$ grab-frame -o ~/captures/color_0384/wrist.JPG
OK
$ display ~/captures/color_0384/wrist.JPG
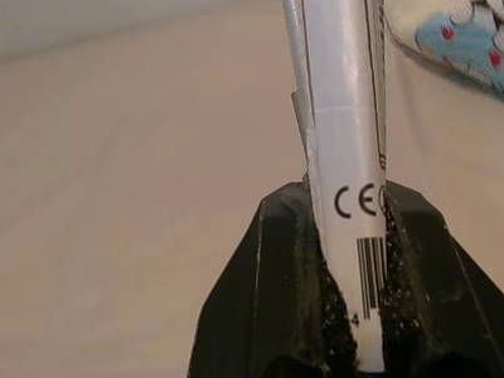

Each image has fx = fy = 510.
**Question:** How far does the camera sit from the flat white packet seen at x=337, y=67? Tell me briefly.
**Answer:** I'd estimate 6.9 centimetres.

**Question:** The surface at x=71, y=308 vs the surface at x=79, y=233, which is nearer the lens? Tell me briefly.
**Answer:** The surface at x=71, y=308, I think.

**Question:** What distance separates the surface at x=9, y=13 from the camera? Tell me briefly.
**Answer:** 86.8 centimetres.

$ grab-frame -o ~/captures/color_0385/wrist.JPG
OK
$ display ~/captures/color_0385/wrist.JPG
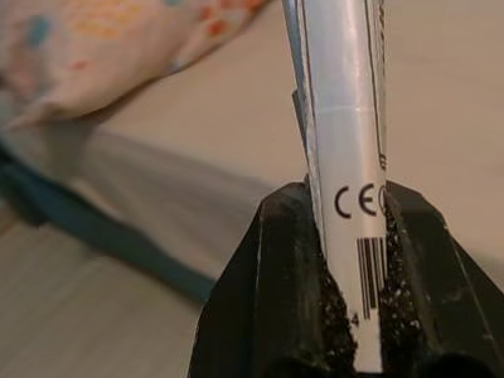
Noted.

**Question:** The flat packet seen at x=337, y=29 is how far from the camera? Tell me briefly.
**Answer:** About 7.1 centimetres from the camera.

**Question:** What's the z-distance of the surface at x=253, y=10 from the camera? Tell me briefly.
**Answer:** Depth: 84.0 centimetres.

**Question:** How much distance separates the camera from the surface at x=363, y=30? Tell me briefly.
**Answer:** Close to 7.2 centimetres.

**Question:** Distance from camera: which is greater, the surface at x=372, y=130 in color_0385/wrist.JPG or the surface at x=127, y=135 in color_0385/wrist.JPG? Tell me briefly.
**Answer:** The surface at x=127, y=135 in color_0385/wrist.JPG sits farther back.

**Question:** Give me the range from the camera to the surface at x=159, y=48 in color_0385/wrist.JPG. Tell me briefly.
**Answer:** I'd say 75.1 centimetres.

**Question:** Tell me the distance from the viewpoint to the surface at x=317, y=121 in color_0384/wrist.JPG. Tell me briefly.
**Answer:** I'd say 6.9 centimetres.

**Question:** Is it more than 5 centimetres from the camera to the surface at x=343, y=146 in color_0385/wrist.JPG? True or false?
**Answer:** true

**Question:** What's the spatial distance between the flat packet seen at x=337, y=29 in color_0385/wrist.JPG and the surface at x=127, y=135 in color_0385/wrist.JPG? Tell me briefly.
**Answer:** About 67.7 centimetres apart.

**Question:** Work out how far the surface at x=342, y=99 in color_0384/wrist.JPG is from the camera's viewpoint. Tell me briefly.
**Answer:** Its depth is about 6.8 centimetres.

